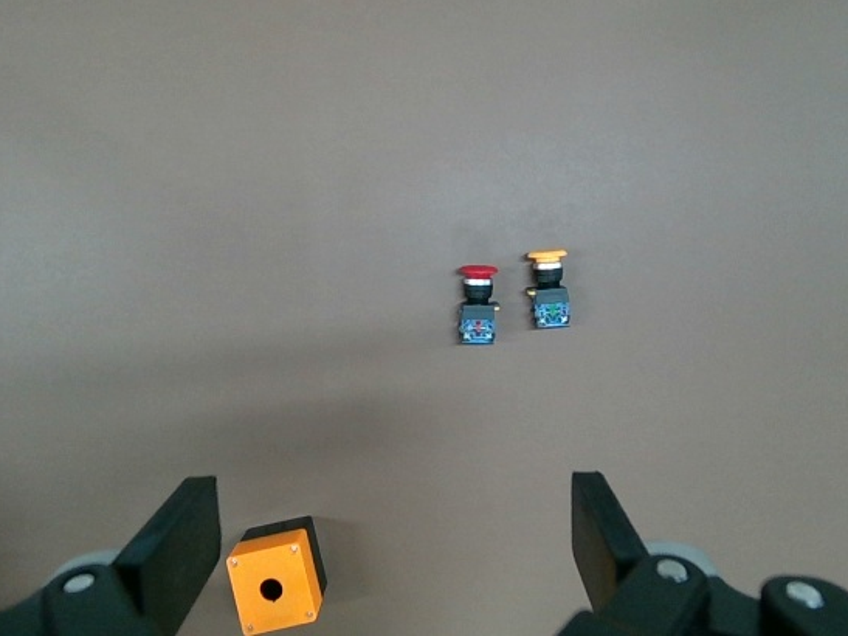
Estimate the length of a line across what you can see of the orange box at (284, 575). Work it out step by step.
True span ≈ 8.5 cm
Opposite edges: (232, 586), (321, 568)
Apparent span = √((321 − 232)² + (586 − 568)²) = 91 px
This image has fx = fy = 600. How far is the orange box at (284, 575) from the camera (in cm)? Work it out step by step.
Depth = focal length × true span / apparent span = 600 × 8.5 / 91 = 56.0 cm
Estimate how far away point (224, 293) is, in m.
0.622
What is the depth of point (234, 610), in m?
0.626
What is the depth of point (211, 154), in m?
0.619
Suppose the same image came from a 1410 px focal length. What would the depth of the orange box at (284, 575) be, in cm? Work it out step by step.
Depth = focal length × true span / apparent span = 1410 × 8.5 / 91 = 131.7 cm
